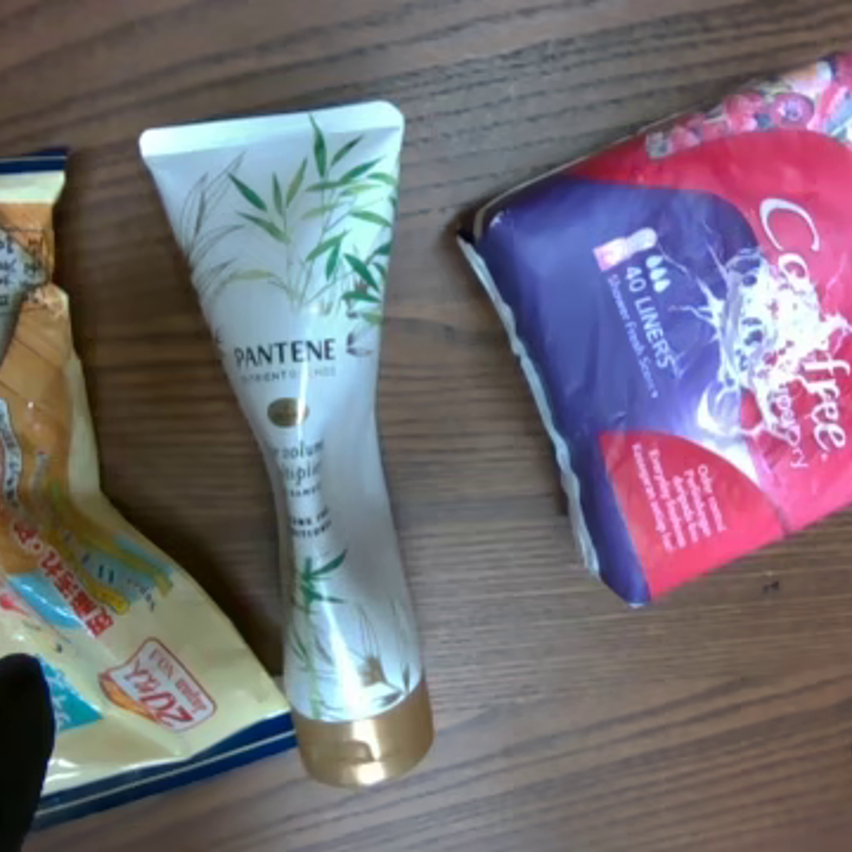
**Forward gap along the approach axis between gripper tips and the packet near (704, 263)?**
13.4 centimetres

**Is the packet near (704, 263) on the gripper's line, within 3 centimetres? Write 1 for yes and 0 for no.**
0

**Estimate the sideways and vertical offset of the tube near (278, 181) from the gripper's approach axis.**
left by 4.6 centimetres, then up by 3.9 centimetres

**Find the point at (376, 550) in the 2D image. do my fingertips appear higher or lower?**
lower

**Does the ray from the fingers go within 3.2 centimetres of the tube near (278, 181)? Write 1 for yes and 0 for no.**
0

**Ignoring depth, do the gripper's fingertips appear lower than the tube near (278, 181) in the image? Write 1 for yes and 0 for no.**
1

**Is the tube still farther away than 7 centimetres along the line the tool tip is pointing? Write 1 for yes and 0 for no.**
1

